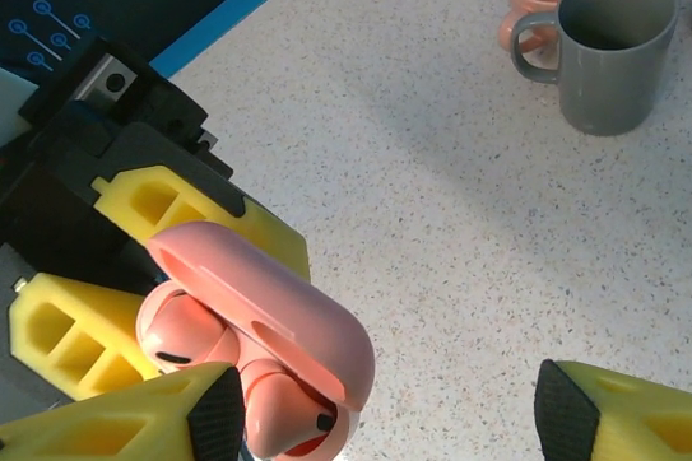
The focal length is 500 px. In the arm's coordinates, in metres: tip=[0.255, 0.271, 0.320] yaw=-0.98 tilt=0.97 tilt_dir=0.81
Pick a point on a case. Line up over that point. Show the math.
Case: pixel (272, 324)
Where the gripper would land: (516, 437)
Error right in the image: about -0.021 m
Error up in the image: about 0.012 m
Image right, in the arm's axes = (cos(yaw), sin(yaw)) = (cos(-0.98), sin(-0.98)) = (0.557, -0.830)
Image up, in the arm's axes = (-sin(yaw), cos(yaw)) = (0.830, 0.557)
Move = error right * image right + error up * image up = -0.021 * (0.557, -0.830) + 0.012 * (0.830, 0.557) = (-0.002, 0.024) m
Goal = tip + move = (0.255, 0.271) + (-0.002, 0.024) = (0.253, 0.295) m
Distance to move = sqrt((-0.002)^2 + 0.024^2) = 0.024 m
Lined up to begin with (within 0.02 m)? 0.024 >= 0.02, so no
